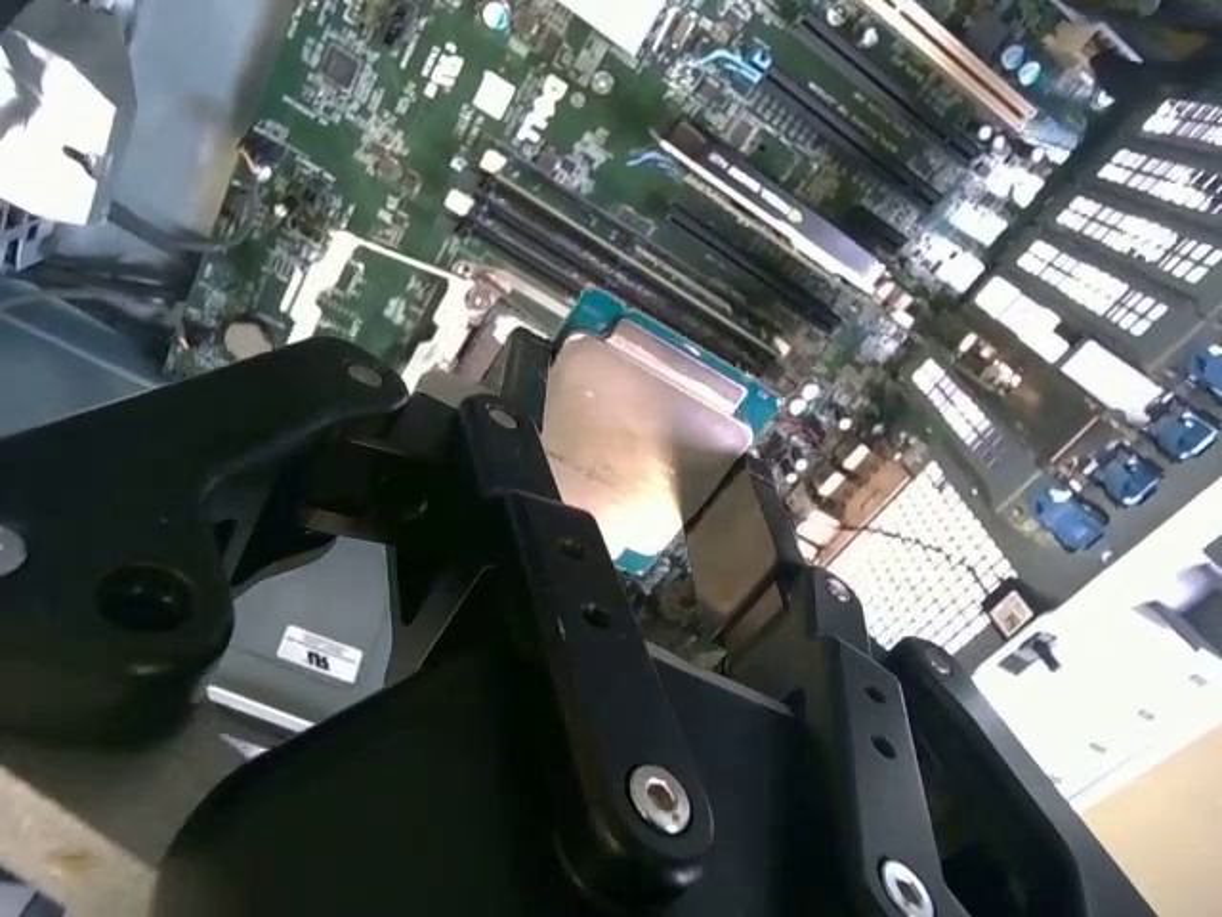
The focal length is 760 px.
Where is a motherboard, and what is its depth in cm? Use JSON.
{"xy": [722, 163], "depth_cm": 23.5}
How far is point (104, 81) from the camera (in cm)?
21.5
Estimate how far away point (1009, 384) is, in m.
0.279
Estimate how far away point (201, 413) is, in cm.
8.2
